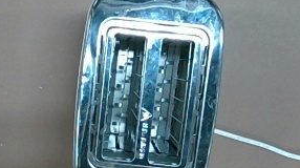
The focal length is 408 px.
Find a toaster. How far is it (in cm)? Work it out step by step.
Position in the image: (148, 104)
Edge pixels: (78, 90), (218, 105)
Size in pixels = √((218 - 78)² + (105 - 90)²) = 141 px
True size ≈ 15.6 cm
Distance = focal length × true size / size in pixels = 408 × 15.6 / 141 = 45.1 cm
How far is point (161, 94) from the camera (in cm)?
48.4
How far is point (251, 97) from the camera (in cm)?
62.9
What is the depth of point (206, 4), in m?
0.438
